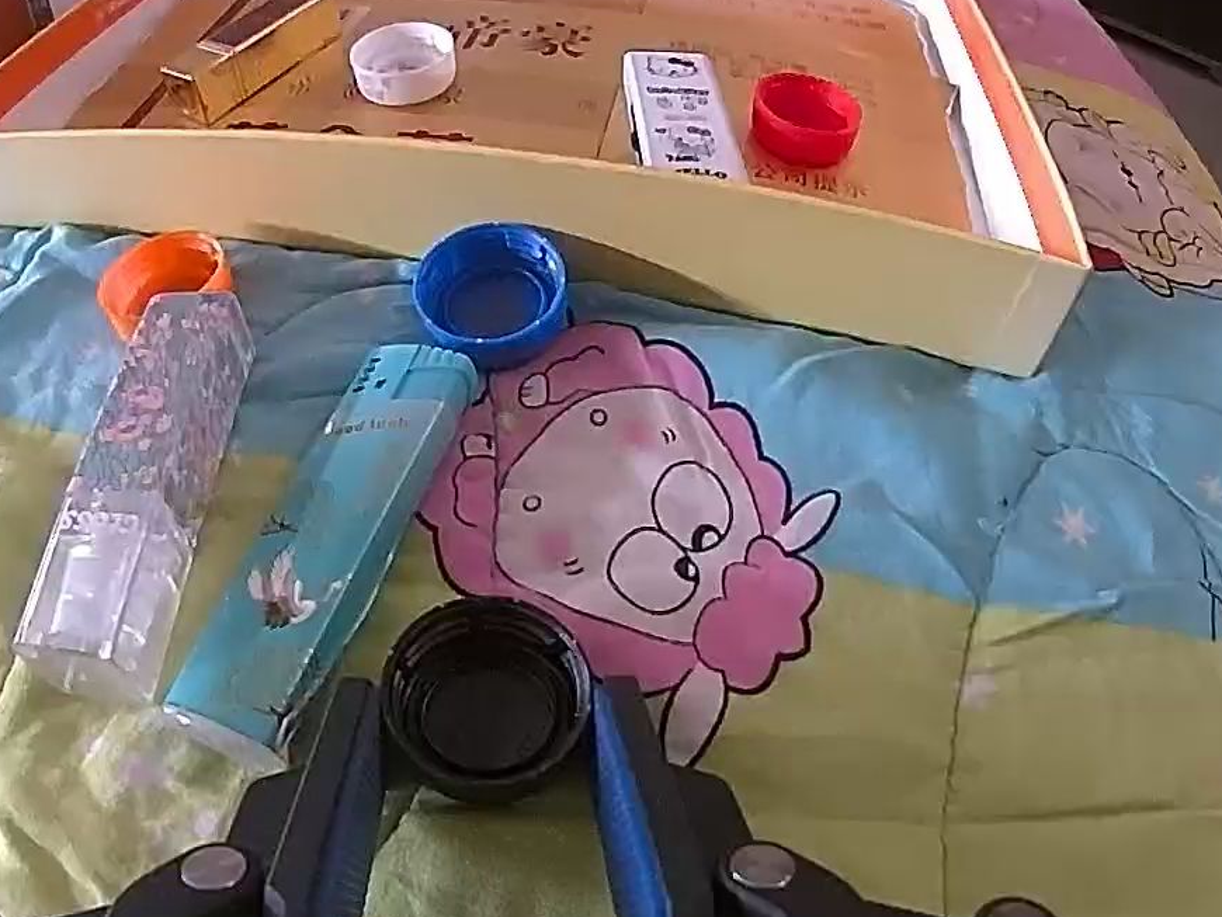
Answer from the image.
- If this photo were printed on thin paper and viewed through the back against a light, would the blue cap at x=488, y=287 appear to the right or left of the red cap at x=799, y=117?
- right
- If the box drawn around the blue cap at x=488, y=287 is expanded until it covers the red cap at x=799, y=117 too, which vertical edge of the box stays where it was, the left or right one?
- left
